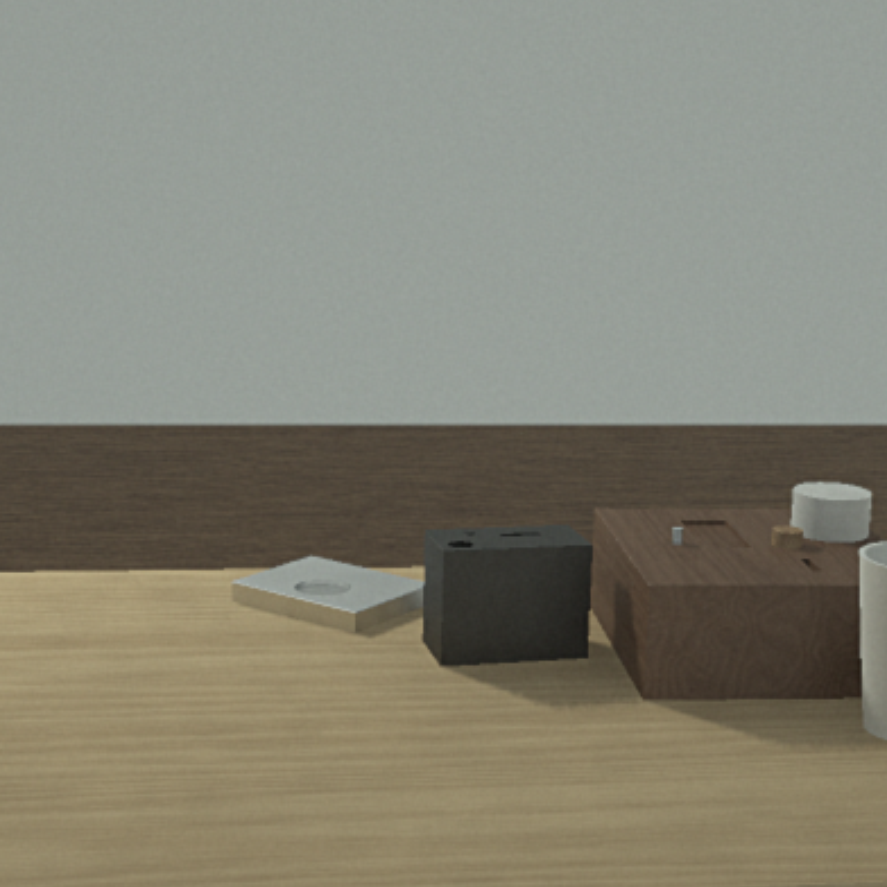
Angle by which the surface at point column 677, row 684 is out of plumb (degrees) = 0
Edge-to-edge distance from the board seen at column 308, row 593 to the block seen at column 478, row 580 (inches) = 2
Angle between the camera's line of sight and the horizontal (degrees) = 12
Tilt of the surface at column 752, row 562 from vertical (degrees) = 90
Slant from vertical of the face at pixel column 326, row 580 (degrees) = 85
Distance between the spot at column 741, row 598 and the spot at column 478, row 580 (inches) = 7
